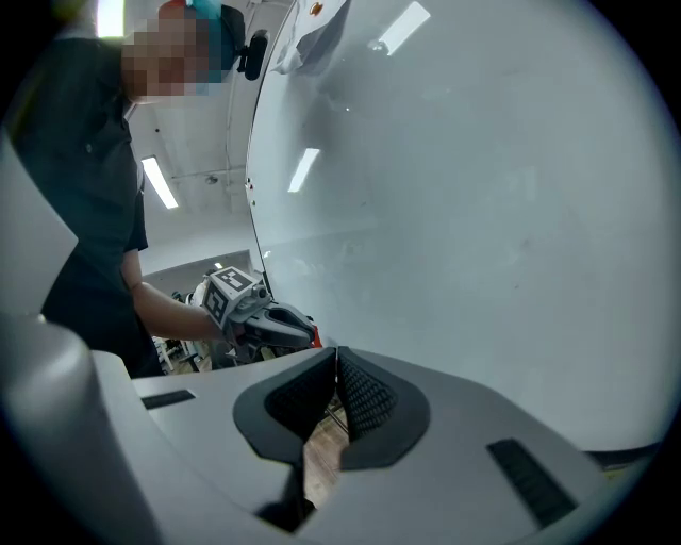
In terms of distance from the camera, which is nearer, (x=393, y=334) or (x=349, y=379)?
(x=349, y=379)

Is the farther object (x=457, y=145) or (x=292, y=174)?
(x=292, y=174)

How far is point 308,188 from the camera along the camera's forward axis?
0.804 feet

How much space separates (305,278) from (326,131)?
27.4 cm

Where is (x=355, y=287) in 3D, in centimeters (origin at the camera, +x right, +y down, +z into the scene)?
(2.0, 2.5, 20.8)

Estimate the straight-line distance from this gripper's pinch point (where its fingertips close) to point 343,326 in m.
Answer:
0.17

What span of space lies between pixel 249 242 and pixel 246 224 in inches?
18.28

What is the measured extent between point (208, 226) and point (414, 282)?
167.97 inches

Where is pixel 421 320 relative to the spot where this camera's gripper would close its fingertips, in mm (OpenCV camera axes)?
(82, -5, 29)

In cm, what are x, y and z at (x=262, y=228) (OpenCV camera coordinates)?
(-34.3, -17.9, 65.2)

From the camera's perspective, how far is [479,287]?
3.51 inches

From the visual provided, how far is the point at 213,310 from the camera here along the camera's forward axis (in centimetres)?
21.5

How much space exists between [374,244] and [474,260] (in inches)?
3.68

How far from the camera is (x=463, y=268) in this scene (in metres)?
0.10

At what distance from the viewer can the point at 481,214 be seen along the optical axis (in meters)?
0.08

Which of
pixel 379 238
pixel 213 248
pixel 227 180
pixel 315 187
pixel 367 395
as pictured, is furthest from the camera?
pixel 213 248

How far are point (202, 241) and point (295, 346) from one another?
4.06 metres

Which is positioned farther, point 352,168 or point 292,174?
point 292,174

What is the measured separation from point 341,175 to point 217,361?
5.833 ft

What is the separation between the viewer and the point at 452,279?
0.10m

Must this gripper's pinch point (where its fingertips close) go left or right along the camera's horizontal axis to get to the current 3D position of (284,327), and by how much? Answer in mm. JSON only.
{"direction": "left", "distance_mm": 79}

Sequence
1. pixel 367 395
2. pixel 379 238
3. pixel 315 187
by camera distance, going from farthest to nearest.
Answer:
pixel 315 187, pixel 379 238, pixel 367 395

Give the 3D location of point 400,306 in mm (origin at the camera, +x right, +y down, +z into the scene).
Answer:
(60, 37, 154)

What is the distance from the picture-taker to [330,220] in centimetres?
21.7

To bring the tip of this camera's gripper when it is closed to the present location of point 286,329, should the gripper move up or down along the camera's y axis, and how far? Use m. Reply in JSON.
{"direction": "down", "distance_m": 0.038}

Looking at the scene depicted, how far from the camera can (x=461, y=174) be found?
8.0cm

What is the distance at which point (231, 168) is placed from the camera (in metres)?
2.07
